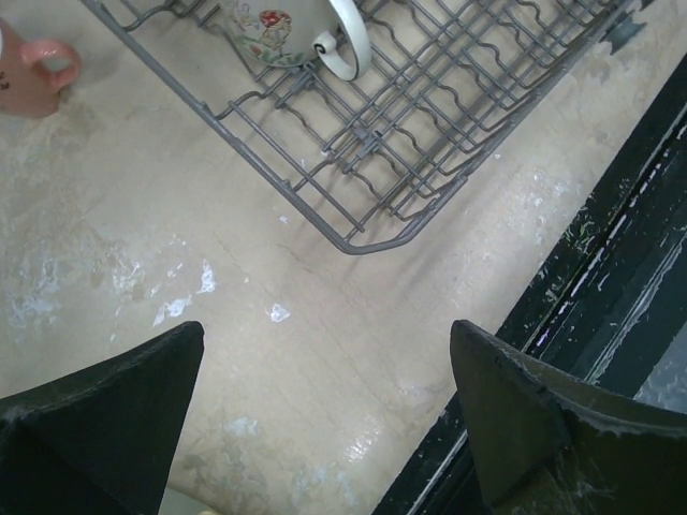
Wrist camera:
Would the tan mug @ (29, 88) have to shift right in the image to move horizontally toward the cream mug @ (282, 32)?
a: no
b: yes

b: yes

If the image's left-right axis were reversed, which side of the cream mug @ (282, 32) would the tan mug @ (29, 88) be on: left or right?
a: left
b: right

b: right

